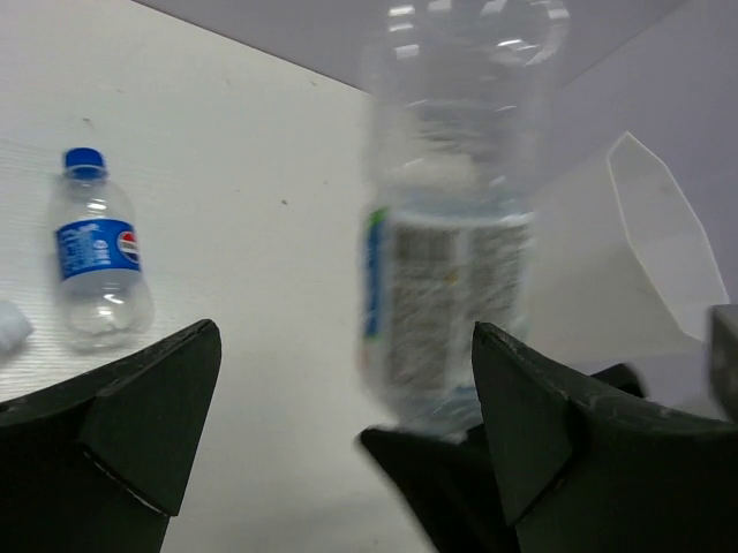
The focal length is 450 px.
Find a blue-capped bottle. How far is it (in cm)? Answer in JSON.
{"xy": [104, 298], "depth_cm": 36.9}
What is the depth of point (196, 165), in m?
0.471
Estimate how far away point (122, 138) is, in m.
0.432
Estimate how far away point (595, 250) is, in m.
0.378
